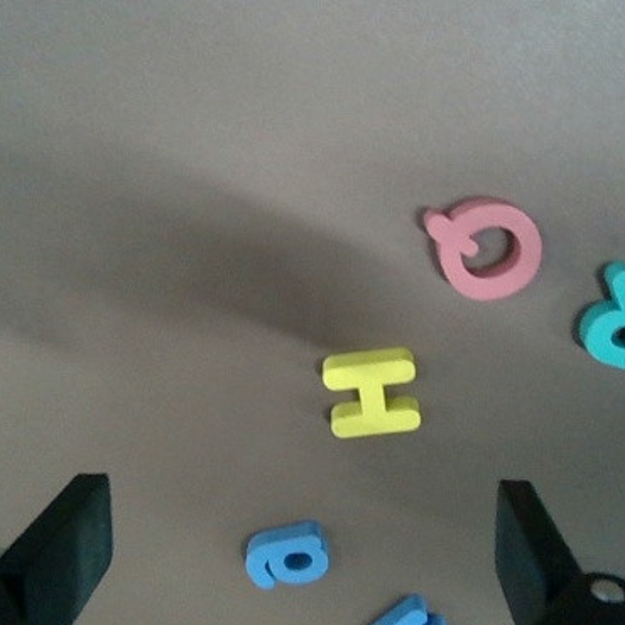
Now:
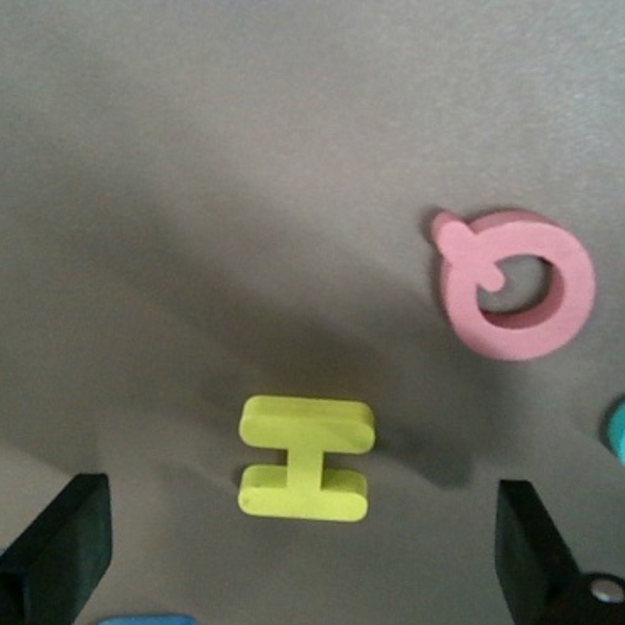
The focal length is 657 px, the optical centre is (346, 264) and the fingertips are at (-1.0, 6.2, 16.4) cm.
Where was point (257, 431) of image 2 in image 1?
[335, 379]
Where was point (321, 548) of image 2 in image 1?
[394, 455]
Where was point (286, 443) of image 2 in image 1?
[356, 384]
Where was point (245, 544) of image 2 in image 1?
[340, 460]
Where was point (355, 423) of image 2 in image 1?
[400, 362]
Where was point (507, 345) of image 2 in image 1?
[492, 289]
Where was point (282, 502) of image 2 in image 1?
[361, 425]
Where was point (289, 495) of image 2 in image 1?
[365, 419]
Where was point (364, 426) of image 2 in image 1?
[406, 363]
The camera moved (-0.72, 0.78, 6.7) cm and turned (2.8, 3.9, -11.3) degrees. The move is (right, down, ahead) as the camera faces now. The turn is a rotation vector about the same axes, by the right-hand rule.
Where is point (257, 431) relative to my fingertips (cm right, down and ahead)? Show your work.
In image 1: (335, 379)
Lens distortion: small
Corrected for the turn = (335, 379) rotated by (-2.8, -3.9, 11.3) degrees = (264, 404)
Disparity in y = 404 − 431 = -27 px
Pixels from centre = 404 − 264 = 140 px
Depth = (focal length × move down − pixels from centre × move ahead) / disparity = (657 × 0.78 − 140 × 6.7) / (-27) = (512.46 − 938) / (-27) = -425.54 / (-27) = 15.8 cm
Right of the camera = (x − centre x) × depth / focal length = (257 − 346) × 15.8 / 657 = -2.1 cm
Down from the camera = (y − centre y) × depth / focal length = (431 − 264) × 15.8 / 657 = 4.0 cm
Offset = (right, down, depth) − fingertips = (-2.1, 4.0, 15.8) − (-1.0, 6.2, 16.4) = (-1.1, -2.2, -0.6) cm
Between the fingers? no
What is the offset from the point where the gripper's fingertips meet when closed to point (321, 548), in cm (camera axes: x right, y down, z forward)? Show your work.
In image 1: (394, 455)
Lens distortion: small
Corrected for the turn = (394, 455) rotated by (-2.8, -3.9, 11.3) degrees = (308, 491)
Disparity in y = 491 − 548 = -57 px
Pixels from centre = 491 − 264 = 227 px
Depth = (focal length × move down − pixels from centre × move ahead) / disparity = (657 × 0.78 − 227 × 6.7) / (-57) = (512.46 − 1520.9) / (-57) = -1008.44 / (-57) = 17.7 cm
Right of the camera = (x − centre x) × depth / focal length = (321 − 346) × 17.7 / 657 = -0.7 cm
Down from the camera = (y − centre y) × depth / focal length = (548 − 264) × 17.7 / 657 = 7.7 cm
Offset = (right, down, depth) − fingertips = (-0.7, 7.7, 17.7) − (-1.0, 6.2, 16.4) = (0.3, 1.5, 1.3) cm
Between the fingers? maybe
